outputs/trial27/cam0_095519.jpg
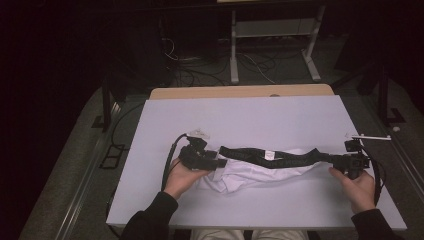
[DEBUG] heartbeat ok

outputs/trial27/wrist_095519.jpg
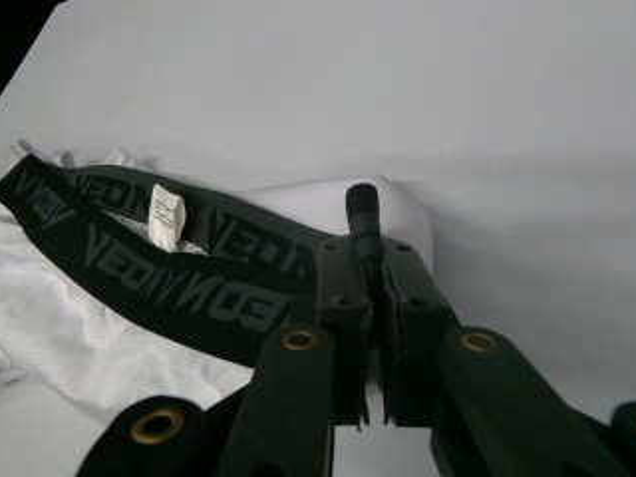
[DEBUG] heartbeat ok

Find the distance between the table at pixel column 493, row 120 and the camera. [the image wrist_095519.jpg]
about 15.9cm
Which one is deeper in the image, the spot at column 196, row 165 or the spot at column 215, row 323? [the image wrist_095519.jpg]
the spot at column 196, row 165
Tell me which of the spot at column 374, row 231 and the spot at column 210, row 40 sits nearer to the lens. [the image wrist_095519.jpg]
the spot at column 374, row 231
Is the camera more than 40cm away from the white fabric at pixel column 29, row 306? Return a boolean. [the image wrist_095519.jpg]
false
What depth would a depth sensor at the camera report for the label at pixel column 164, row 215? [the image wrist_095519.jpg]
about 19.6cm
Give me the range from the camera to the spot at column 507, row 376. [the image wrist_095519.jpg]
about 6.3cm
